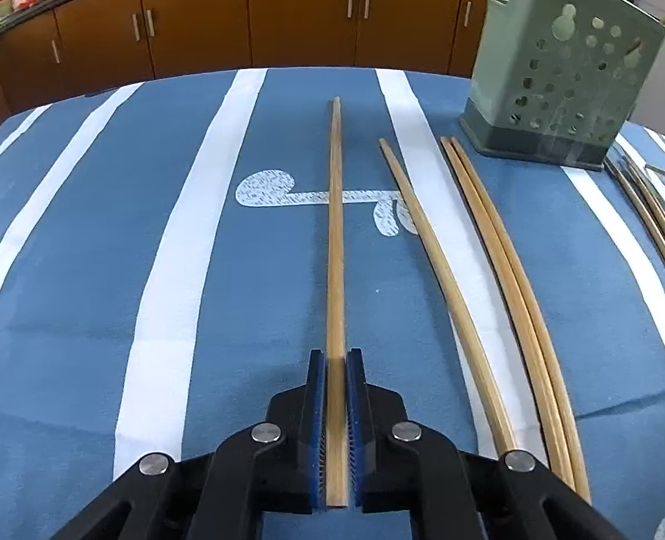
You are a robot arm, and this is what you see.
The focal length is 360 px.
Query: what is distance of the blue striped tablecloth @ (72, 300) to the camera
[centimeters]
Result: Close to 14.0 cm.
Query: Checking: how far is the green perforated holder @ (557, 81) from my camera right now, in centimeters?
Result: Roughly 17.7 cm.
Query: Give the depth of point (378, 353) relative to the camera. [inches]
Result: It's 5.2 in away.
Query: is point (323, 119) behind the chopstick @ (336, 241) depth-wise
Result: Yep
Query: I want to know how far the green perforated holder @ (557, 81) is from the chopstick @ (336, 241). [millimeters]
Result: approx 177 mm
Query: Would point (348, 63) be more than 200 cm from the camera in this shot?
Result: Nope
